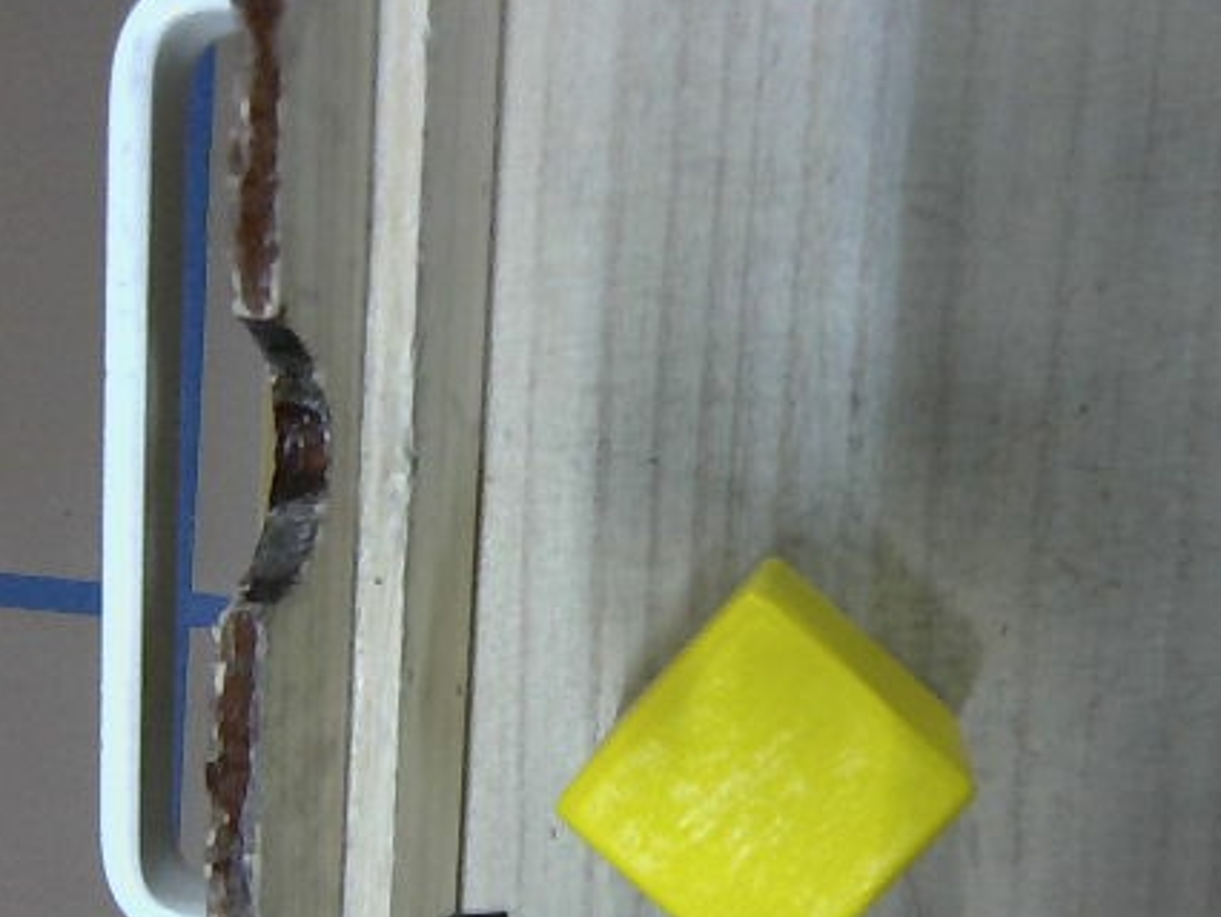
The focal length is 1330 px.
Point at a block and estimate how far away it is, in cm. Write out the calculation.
Pixel: (781, 775)
Endpoints: (661, 905), (887, 658)
Size in the image = sqrt((887 - 661)^2 + (905 - 658)^2) = 335 px
Real size: about 5.5 cm
Distance = focal length * real size / size in the image = 1330 * 5.5 / 335 = 21.8 cm
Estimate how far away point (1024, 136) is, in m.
0.240
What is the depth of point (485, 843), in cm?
25.8
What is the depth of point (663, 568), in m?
0.251
